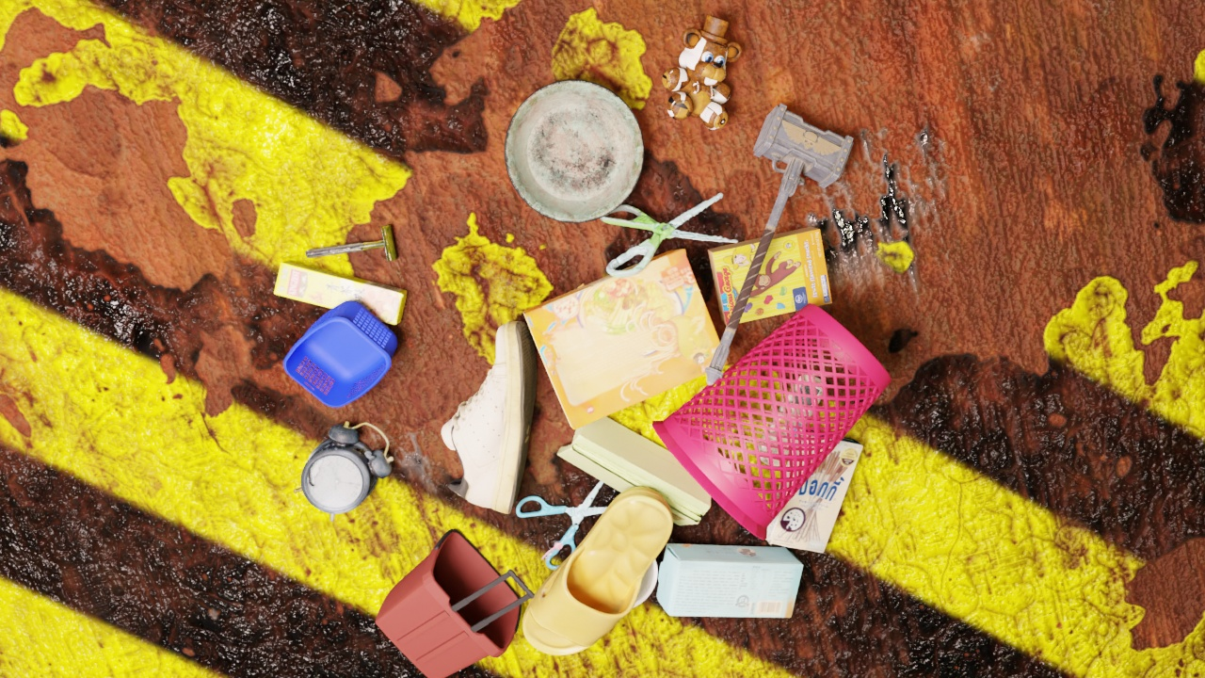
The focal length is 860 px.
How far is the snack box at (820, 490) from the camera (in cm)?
107.7
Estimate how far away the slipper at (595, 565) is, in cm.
103.2
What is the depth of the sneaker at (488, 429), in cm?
103.4
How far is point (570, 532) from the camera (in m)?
1.089
